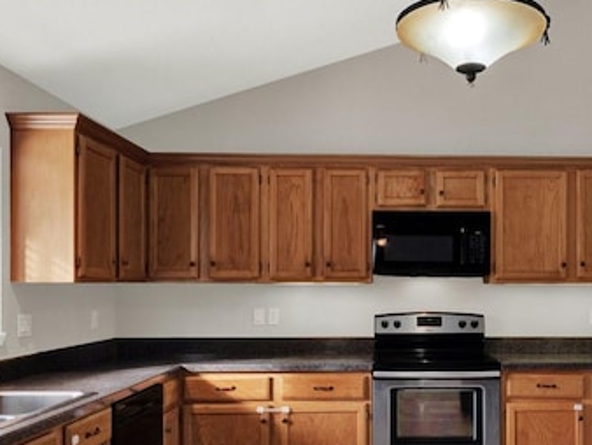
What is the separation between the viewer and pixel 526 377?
3509 millimetres

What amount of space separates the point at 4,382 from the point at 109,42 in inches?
65.8

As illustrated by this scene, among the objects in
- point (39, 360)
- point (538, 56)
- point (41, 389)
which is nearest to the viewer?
point (41, 389)

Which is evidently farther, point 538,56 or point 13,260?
point 538,56

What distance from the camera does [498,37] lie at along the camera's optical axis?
1979 millimetres

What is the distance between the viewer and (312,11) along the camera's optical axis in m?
3.48

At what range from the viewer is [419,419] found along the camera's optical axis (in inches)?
140

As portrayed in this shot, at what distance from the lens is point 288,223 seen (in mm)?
4069

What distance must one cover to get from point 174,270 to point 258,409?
1.04 meters

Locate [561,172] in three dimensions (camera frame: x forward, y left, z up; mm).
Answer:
(3881, -1706, 328)

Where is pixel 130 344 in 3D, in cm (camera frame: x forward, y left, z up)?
(441, 109, -83)

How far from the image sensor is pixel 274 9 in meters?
3.33

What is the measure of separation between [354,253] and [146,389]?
4.89 feet

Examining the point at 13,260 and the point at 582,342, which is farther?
the point at 582,342

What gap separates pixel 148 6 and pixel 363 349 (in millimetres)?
2450

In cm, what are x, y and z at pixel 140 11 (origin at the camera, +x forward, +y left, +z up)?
(301, 66, 92)

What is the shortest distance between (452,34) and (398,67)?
2454mm

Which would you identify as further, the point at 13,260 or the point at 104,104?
the point at 104,104

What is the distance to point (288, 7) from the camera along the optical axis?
3358 millimetres

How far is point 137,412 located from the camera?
124 inches

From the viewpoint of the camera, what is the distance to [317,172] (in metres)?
4.07

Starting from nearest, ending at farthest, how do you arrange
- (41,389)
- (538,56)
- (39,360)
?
(41,389) < (39,360) < (538,56)

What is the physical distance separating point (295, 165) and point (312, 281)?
0.74 m
